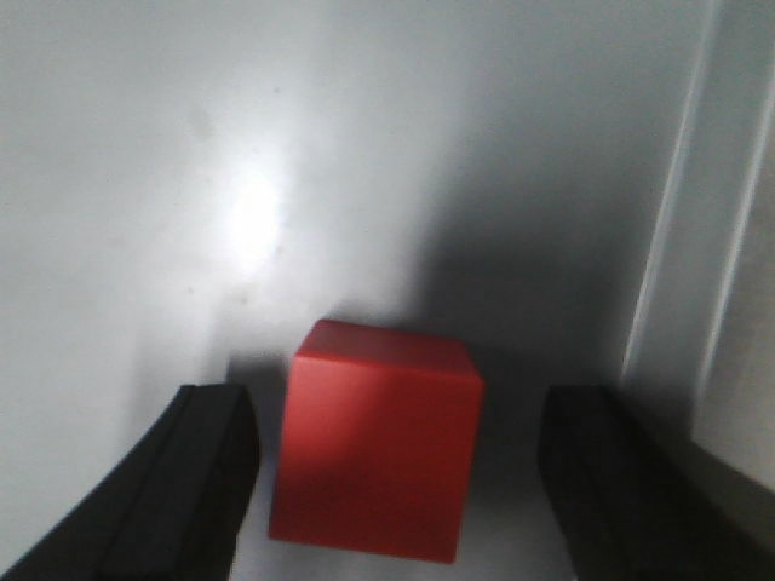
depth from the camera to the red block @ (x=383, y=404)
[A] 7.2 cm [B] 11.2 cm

B

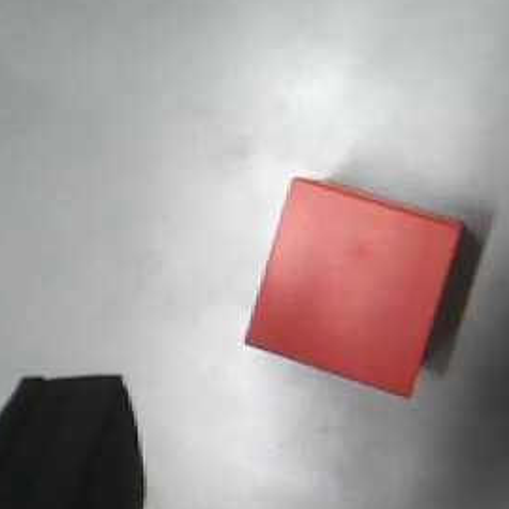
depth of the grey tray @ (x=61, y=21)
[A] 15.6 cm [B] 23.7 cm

B

